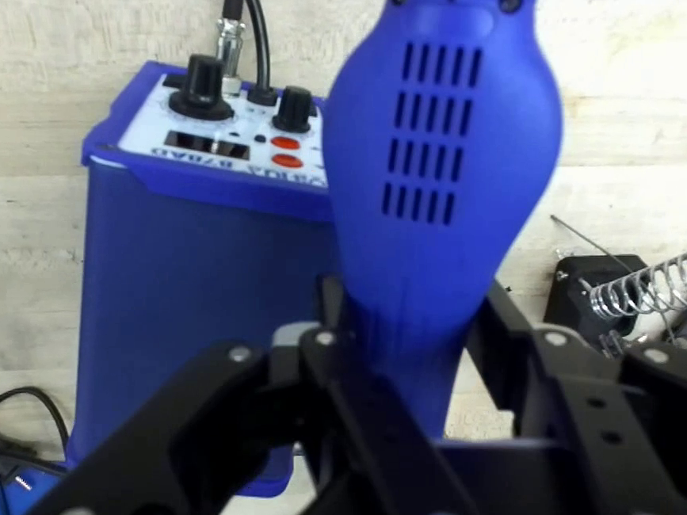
Question: Which is closest to the camera between the surface at column 87, row 165 and the spring stand?
Answer: the surface at column 87, row 165

